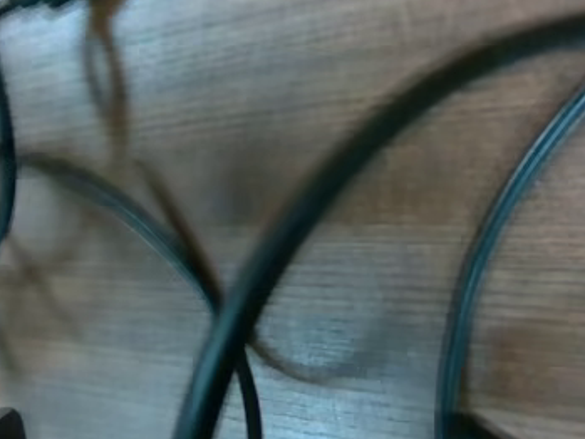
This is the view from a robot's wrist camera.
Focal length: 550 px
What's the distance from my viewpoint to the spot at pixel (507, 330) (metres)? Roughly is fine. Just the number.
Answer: 0.10
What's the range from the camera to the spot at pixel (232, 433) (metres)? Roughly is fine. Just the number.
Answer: 0.13
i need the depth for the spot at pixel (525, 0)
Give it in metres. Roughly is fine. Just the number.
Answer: 0.09
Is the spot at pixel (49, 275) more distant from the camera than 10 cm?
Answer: yes
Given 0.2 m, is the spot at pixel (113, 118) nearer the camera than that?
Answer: yes
